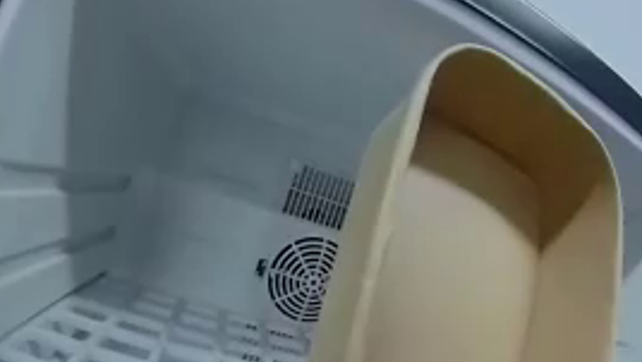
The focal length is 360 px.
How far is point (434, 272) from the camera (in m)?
0.140
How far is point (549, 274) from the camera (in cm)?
14.9
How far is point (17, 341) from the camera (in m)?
0.142
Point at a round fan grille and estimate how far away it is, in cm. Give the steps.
Position in the image: (307, 272)
Edges: (285, 314), (308, 236)
Span in pixels = sqrt((308 - 285)^2 + (314 - 236)^2) = 81 px
Physical span: about 7.6 cm
Depth = focal length * physical span / span in pixels = 360 * 7.6 / 81 = 33.8 cm
